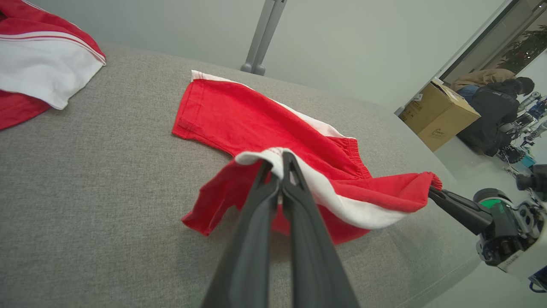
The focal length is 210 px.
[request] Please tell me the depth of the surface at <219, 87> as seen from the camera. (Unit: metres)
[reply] Approx. 0.313 m
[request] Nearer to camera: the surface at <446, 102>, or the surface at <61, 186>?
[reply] The surface at <61, 186>
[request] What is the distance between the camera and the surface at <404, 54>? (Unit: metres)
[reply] Approx. 0.841 m
